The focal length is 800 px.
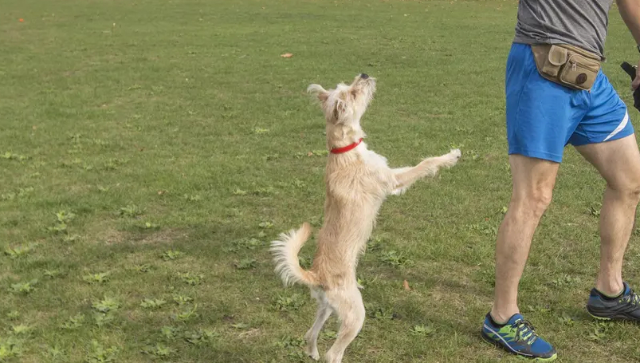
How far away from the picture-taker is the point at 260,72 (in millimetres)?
13566

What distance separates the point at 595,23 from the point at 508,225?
1.18m

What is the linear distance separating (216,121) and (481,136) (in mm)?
3305

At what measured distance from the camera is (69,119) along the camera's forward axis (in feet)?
33.5

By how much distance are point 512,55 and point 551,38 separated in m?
0.29

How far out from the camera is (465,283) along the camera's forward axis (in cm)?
553

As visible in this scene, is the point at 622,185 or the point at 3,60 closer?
the point at 622,185

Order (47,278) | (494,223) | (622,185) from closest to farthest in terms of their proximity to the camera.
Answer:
(622,185)
(47,278)
(494,223)

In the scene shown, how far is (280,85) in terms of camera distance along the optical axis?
40.6 feet

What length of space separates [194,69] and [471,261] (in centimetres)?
907

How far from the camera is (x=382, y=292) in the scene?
5399 millimetres

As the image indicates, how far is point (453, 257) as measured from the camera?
594 cm

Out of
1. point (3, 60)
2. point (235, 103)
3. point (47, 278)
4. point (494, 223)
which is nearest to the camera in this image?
point (47, 278)

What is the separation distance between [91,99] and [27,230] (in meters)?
5.34

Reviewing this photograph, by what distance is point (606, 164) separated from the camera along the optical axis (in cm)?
458

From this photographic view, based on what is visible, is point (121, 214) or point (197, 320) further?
point (121, 214)

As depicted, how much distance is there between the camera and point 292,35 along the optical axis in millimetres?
18338

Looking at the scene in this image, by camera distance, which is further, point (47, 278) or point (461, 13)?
point (461, 13)

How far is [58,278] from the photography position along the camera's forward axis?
5.59 metres

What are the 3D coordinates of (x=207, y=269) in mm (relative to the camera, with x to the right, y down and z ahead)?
(-804, 623, 5742)

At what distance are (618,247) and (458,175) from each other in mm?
3076

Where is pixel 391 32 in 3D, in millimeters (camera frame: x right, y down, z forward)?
(1691, -3520, 18775)

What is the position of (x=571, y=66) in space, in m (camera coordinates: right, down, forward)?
(1.28, -0.59, 4.12)
